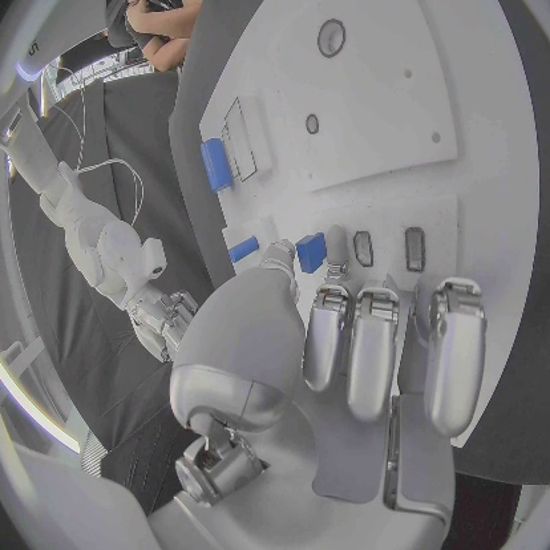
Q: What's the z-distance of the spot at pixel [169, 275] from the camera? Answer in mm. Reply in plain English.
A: Looking through the camera, the spot at pixel [169, 275] is about 1123 mm away.
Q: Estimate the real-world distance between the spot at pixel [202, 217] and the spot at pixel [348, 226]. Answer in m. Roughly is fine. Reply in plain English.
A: Between the spot at pixel [202, 217] and the spot at pixel [348, 226], the distance is 0.44 m.
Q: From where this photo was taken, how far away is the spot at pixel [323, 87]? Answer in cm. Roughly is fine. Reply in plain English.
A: From where the picture was taken, the spot at pixel [323, 87] is about 9 cm away.
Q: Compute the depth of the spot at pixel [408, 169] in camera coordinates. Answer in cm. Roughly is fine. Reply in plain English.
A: From where the picture was taken, the spot at pixel [408, 169] is about 8 cm away.
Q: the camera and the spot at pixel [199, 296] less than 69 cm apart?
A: No.
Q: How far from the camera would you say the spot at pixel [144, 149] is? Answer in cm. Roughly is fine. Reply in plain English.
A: In this image, the depth of the spot at pixel [144, 149] is roughly 103 cm.
